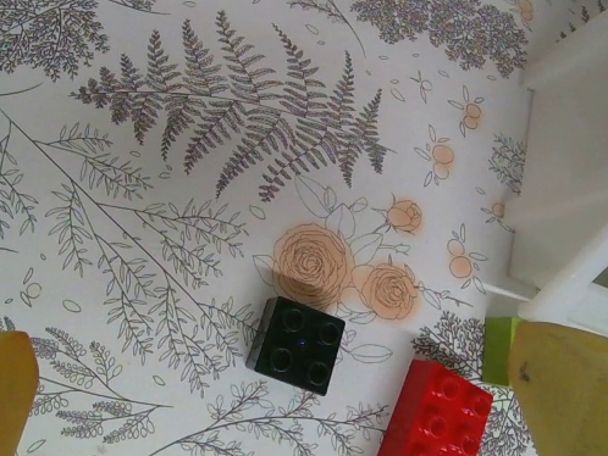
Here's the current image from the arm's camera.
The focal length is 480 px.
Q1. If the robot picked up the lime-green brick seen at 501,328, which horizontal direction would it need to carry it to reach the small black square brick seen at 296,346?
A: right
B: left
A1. B

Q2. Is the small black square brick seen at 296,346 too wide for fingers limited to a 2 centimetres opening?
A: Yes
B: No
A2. A

